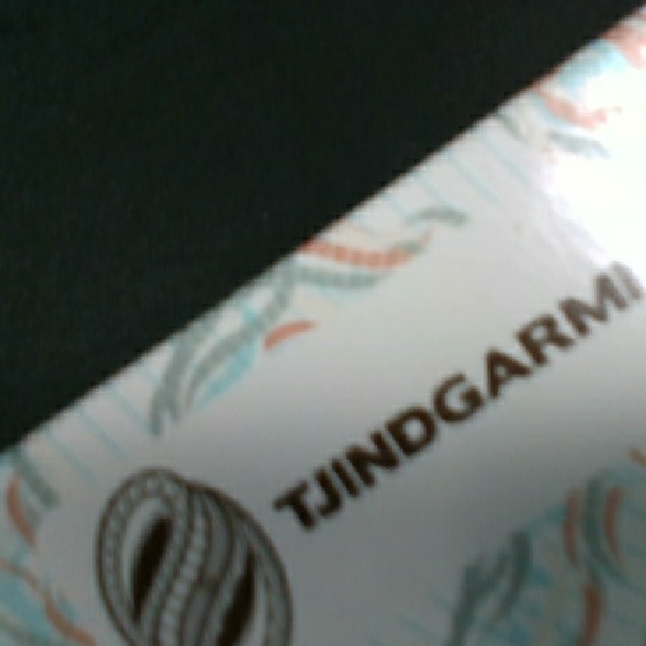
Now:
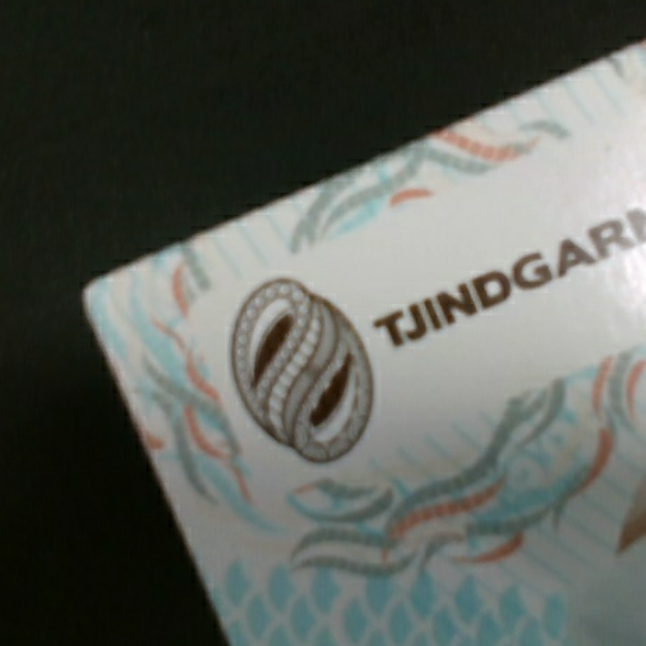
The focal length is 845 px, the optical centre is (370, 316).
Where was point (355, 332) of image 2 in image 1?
[252, 522]
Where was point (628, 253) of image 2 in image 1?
[570, 354]
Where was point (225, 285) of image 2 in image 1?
[75, 494]
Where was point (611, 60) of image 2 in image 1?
[500, 117]
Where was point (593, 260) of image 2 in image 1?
[529, 370]
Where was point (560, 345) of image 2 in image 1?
[511, 485]
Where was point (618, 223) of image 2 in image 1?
[550, 318]
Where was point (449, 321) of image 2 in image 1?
[368, 483]
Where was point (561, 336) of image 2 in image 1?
[510, 474]
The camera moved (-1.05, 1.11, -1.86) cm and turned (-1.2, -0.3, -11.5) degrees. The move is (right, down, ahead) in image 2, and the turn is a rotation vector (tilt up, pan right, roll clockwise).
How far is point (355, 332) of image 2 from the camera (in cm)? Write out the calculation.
Same point in image 1: (252, 522)
Lens distortion: small
Without the rotation = (252, 522) rotated by (1.2, 0.3, 11.5) degrees = (220, 476)
Shift in y = 476 - 332 = 144 px
Pixels from centre = 476 - 316 = 160 px
Depth = (focal length · move down - pixels from centre · move ahead) / shift = (845 · 1.11 - 160 · (-1.86)) / 144 = (937.95 - (-297.6)) / 144 = 1235.55 / 144 = 8.6 cm
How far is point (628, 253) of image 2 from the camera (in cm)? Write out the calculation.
Same point in image 1: (570, 354)
Lens distortion: small
Without the rotation = (570, 354) rotated by (1.2, 0.3, 11.5) degrees = (565, 376)
Shift in y = 376 - 253 = 123 px
Pixels from centre = 376 - 316 = 60 px
Depth = (focal length · move down - pixels from centre · move ahead) / shift = (845 · 1.11 - 60 · (-1.86)) / 123 = (937.95 - (-111.6)) / 123 = 1049.55 / 123 = 8.5 cm
